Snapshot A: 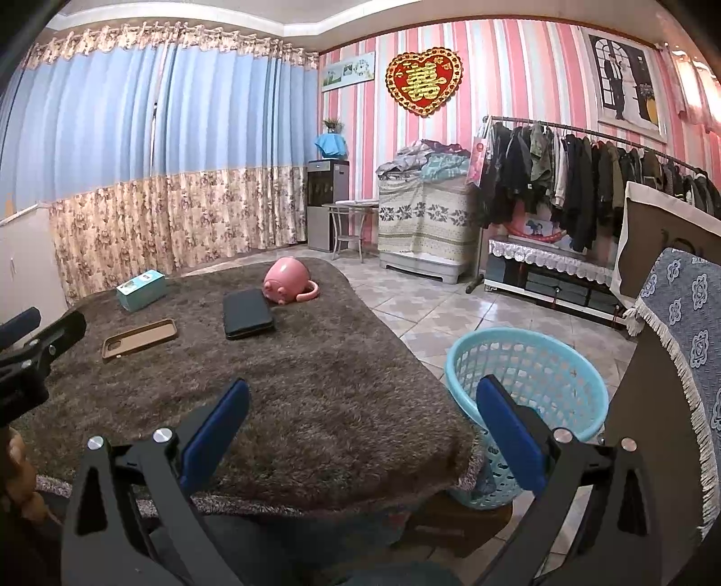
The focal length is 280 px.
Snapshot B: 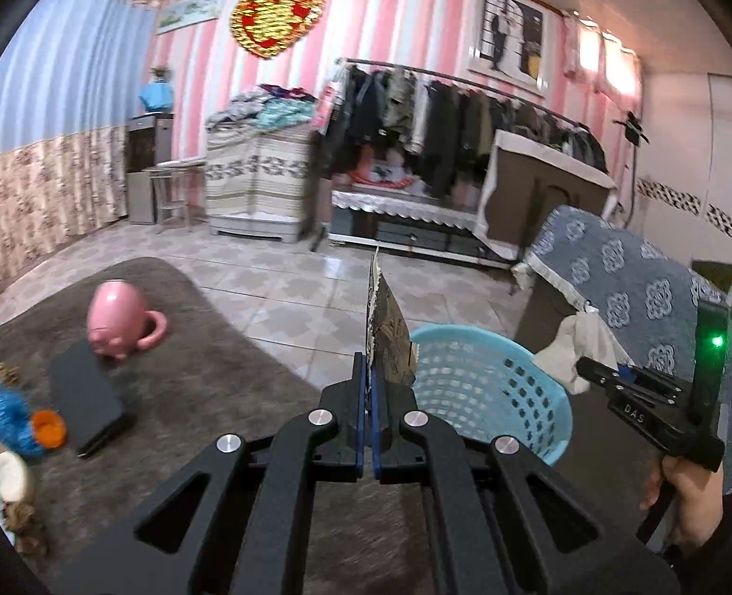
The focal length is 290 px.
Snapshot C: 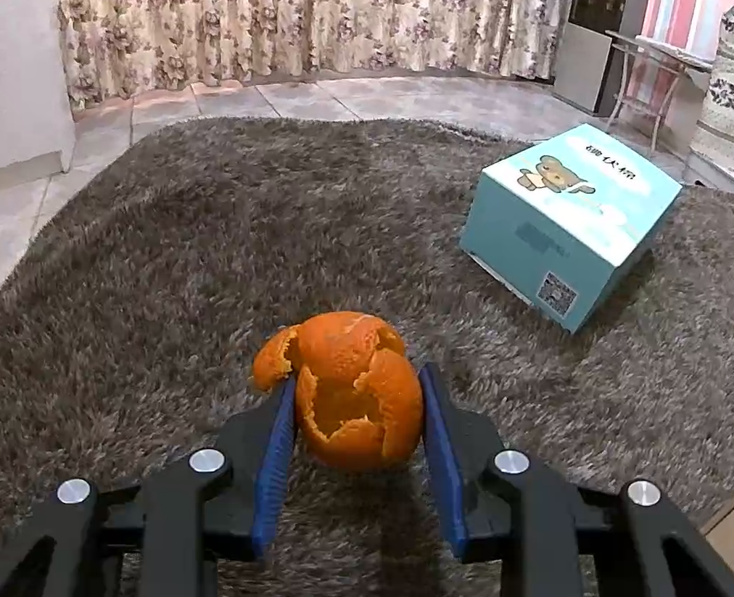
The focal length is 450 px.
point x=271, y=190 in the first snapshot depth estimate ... 2.76 metres.
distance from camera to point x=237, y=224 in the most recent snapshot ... 0.21 metres.
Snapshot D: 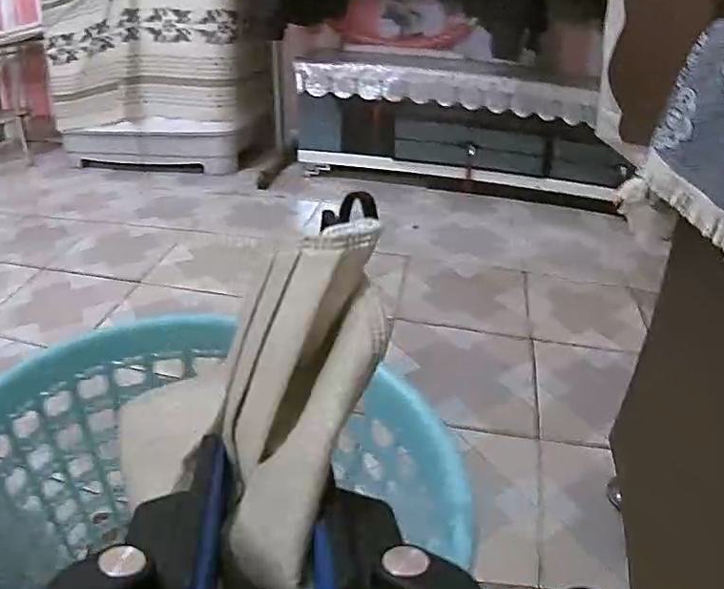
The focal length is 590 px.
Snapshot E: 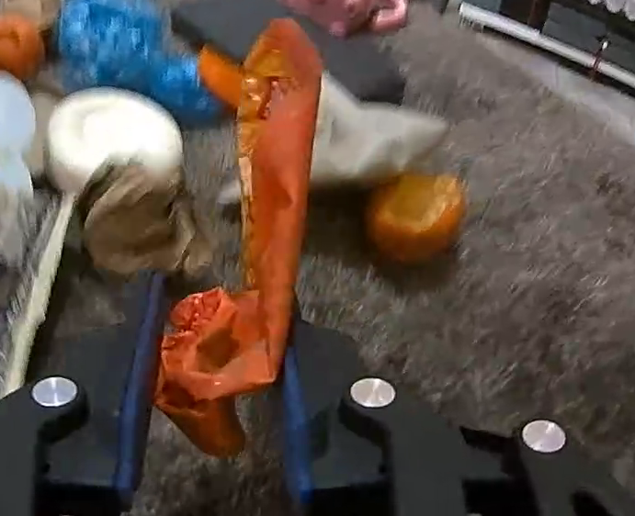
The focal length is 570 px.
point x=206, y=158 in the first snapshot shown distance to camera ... 2.09 metres.
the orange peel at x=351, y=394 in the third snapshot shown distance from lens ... 0.10 metres.
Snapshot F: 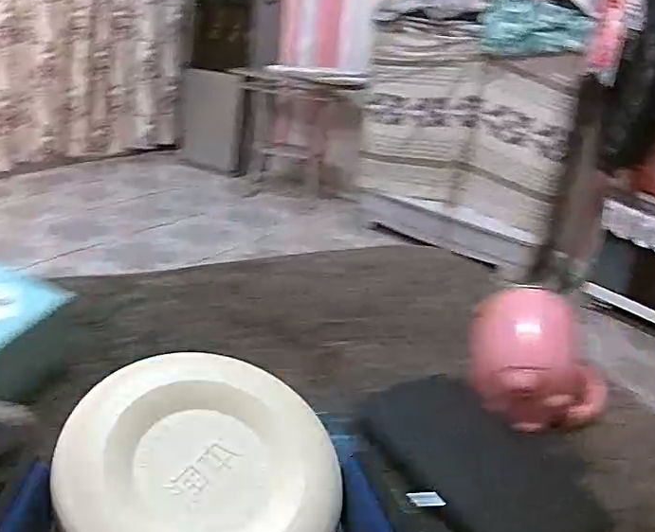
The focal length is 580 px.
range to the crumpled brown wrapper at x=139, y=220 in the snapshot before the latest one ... 0.18 metres.
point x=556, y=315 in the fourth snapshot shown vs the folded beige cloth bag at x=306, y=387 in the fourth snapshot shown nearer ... The folded beige cloth bag at x=306, y=387 in the fourth snapshot shown.
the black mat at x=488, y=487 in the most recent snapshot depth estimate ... 0.28 metres.
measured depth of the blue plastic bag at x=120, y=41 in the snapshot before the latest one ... 0.24 metres.
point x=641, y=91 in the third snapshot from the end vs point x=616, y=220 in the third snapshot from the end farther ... Point x=616, y=220 in the third snapshot from the end.
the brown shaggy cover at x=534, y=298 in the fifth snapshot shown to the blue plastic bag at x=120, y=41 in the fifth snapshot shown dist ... 0.22 metres.
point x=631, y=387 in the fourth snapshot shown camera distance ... 0.79 metres.
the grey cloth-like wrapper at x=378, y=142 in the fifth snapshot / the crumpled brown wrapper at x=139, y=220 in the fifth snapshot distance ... 0.10 metres.
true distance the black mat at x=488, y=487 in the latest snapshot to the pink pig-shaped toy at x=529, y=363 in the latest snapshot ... 0.09 metres.
